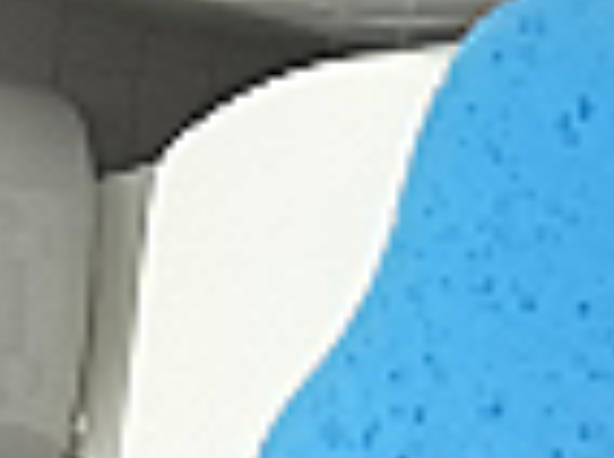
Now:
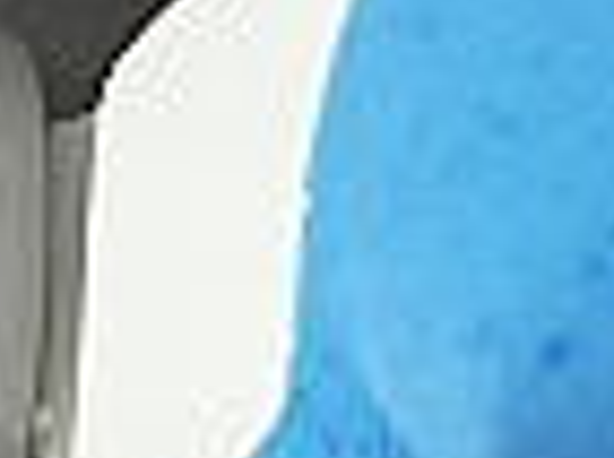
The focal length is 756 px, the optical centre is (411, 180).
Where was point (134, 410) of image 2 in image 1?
[174, 418]
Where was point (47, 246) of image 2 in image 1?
[85, 280]
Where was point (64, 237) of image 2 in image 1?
[101, 273]
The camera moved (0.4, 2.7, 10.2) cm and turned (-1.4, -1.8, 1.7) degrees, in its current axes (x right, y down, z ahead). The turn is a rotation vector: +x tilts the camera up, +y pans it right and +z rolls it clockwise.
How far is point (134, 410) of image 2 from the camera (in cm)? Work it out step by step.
In image 1: (174, 418)
Lens distortion: small
Without the rotation = (174, 418) rotated by (1.4, 1.8, -1.7) degrees = (208, 402)
Disparity in x = 208 - 134 = 74 px
Pixels from centre = 208 - 411 = -203 px
Depth = (focal length * move right - pixels from centre * move ahead) / disparity = (756 * 0.4 - (-203) * 10.2) / 74 = (302.4 - (-2070.6)) / 74 = 2373 / 74 = 32.1 cm
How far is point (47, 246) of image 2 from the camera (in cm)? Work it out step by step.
In image 1: (85, 280)
Lens distortion: small
Without the rotation = (85, 280) rotated by (1.4, 1.8, -1.7) degrees = (117, 269)
Disparity in x = 117 - 47 = 70 px
Pixels from centre = 117 - 411 = -294 px
Depth = (focal length * move right - pixels from centre * move ahead) / disparity = (756 * 0.4 - (-294) * 10.2) / 70 = (302.4 - (-2998.8)) / 70 = 3301.2 / 70 = 47.2 cm
